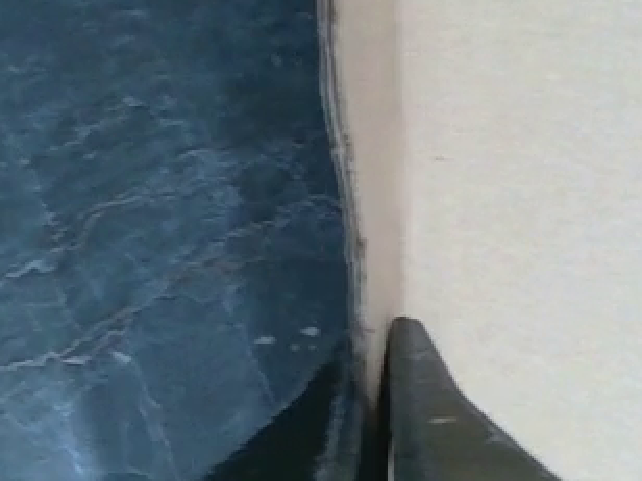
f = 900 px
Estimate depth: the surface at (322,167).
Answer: 19.4 cm.
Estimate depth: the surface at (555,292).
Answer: 21.6 cm.
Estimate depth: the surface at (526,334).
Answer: 21.8 cm.
